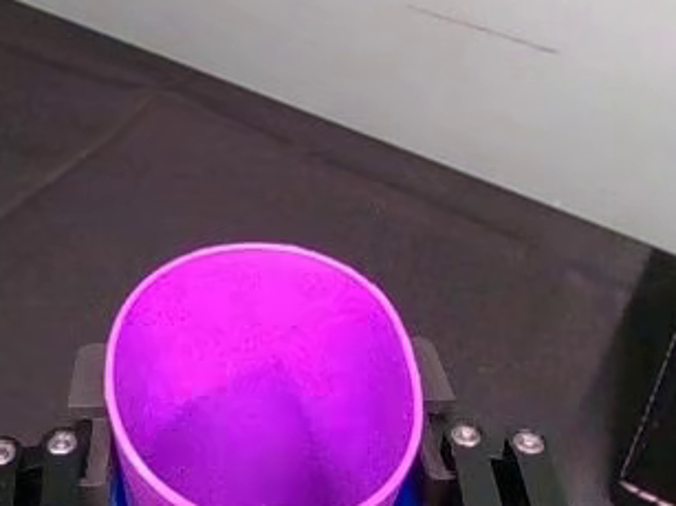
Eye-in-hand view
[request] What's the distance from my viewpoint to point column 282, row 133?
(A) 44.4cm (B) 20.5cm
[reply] (A) 44.4cm
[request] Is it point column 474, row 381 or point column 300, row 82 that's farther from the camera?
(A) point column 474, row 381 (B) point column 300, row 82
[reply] (B) point column 300, row 82
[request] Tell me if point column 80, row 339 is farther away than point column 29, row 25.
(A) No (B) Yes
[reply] (A) No
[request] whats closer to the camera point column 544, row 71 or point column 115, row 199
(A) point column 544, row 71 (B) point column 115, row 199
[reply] (B) point column 115, row 199
